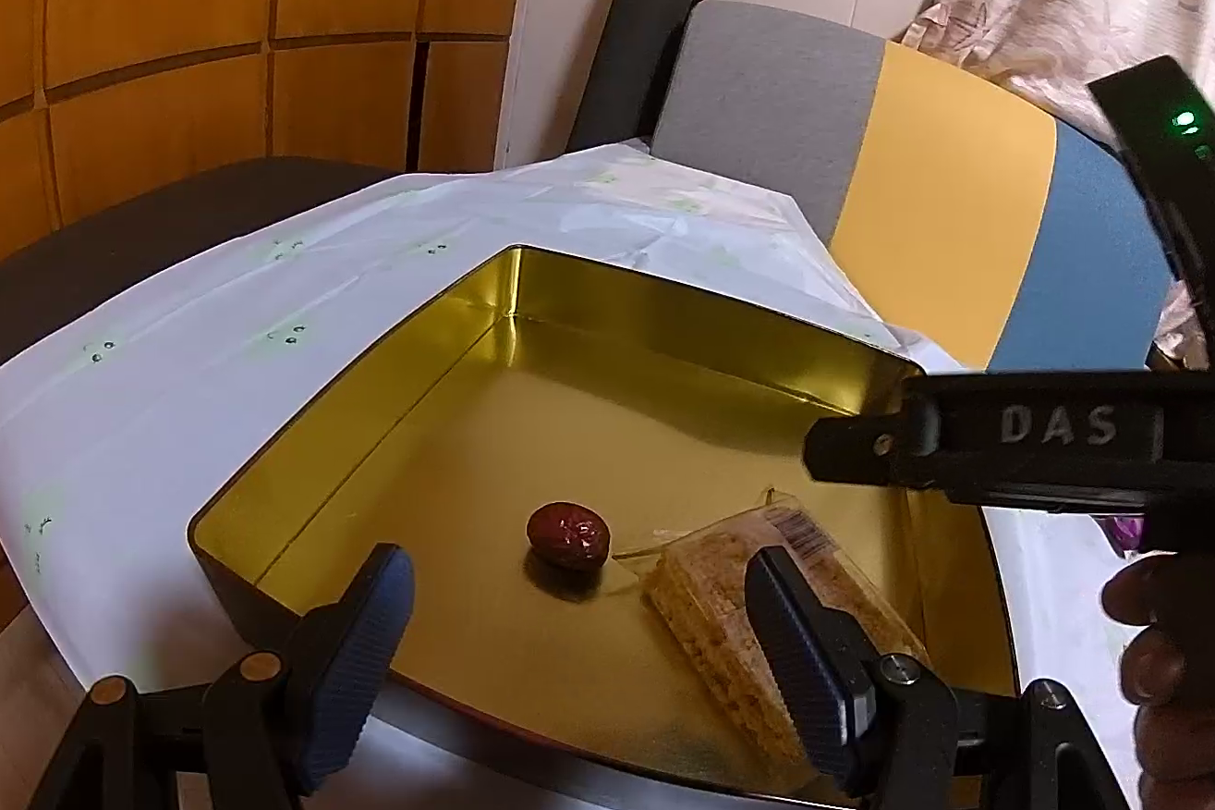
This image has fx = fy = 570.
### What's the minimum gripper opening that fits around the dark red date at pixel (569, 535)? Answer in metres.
0.032

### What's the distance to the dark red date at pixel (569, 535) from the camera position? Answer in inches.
8.2

